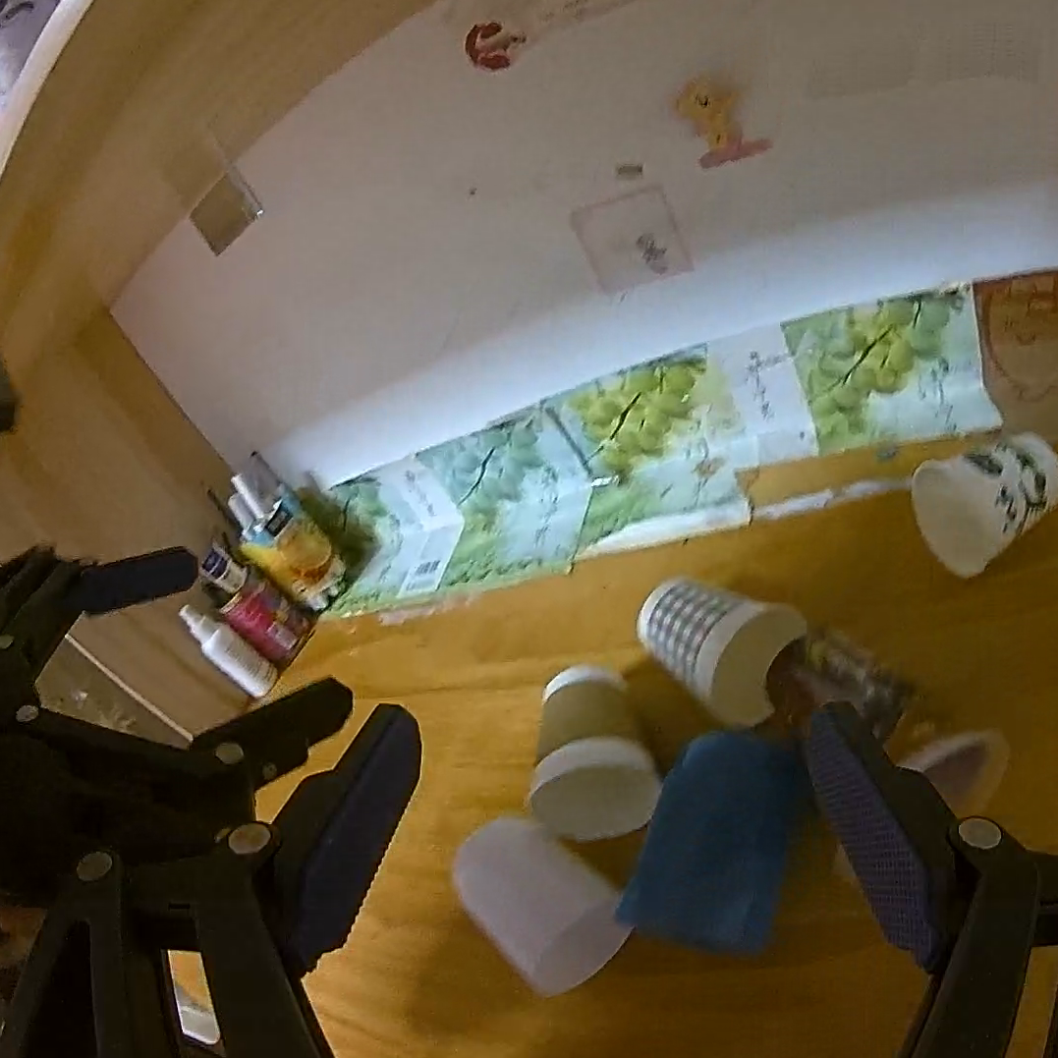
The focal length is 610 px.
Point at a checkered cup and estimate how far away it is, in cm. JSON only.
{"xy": [718, 641], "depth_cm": 28.8}
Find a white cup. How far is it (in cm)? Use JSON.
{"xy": [980, 499], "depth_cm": 28.0}
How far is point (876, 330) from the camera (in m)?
0.396
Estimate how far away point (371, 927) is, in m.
0.316
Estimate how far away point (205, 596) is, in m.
0.528
